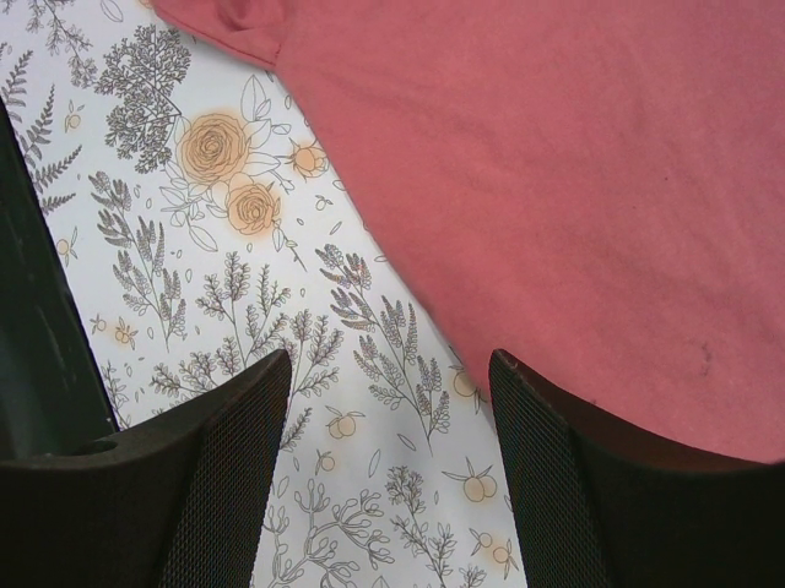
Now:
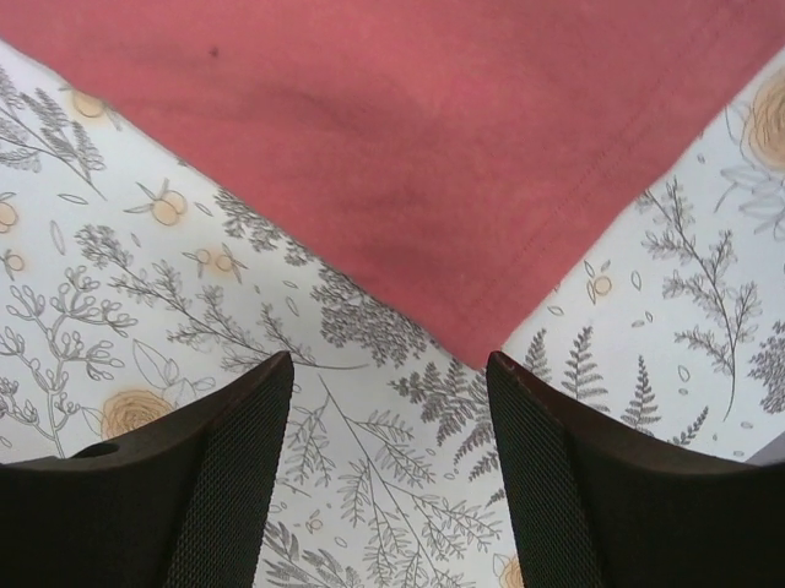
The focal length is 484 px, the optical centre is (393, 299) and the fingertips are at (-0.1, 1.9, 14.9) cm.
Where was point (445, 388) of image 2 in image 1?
out of view
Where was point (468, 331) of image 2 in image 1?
out of view
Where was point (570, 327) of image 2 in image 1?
out of view
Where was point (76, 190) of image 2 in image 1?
[413, 437]
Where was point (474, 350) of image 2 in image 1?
out of view
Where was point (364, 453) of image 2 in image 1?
out of view
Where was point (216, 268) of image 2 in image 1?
[491, 556]
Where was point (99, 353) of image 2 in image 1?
[343, 570]
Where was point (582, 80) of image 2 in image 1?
out of view
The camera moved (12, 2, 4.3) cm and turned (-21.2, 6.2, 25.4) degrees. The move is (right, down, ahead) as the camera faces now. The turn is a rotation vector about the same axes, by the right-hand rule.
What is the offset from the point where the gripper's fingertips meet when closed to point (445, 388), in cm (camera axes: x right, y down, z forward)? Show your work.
Match in image 1: out of view, so can't triangulate
Estimated depth ≈ 21.7 cm
Right of the camera = (x − centre x) × depth ÷ focal length = (445 − 393) × 21.7 ÷ 484 = 2.3 cm
Down from the camera = (y − centre y) × depth ÷ focal length = (388 − 299) × 21.7 ÷ 484 = 4.0 cm
From the fingertips = (right, down, depth) − fingertips = (2.3, 4.0, 21.7) − (-0.1, 1.9, 14.9) = (2.4, 2.1, 6.8) cm
Between the fingers? no
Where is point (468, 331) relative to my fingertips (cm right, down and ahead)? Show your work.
Match in image 1: out of view, so can't triangulate
Estimated depth ≈ 20.2 cm
Right of the camera = (x − centre x) × depth ÷ focal length = (468 − 393) × 20.2 ÷ 484 = 3.1 cm
Down from the camera = (y − centre y) × depth ÷ focal length = (331 − 299) × 20.2 ÷ 484 = 1.3 cm
From the fingertips = (right, down, depth) − fingertips = (3.1, 1.3, 20.2) − (-0.1, 1.9, 14.9) = (3.2, -0.6, 5.3) cm
Between the fingers? no
